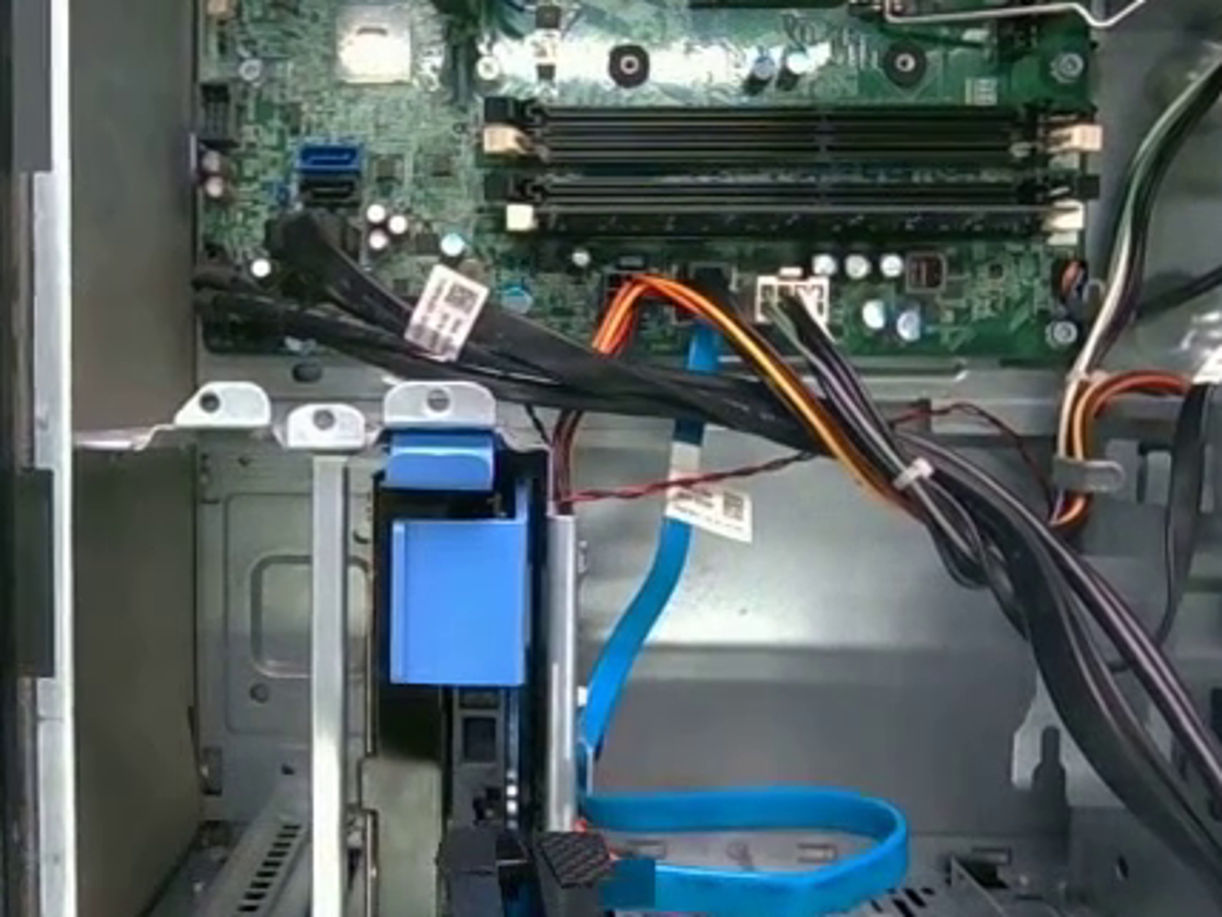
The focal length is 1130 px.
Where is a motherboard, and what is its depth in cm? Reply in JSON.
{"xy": [554, 21], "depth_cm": 31.3}
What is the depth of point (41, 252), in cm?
17.0
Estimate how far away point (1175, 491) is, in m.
0.247
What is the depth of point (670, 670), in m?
0.337
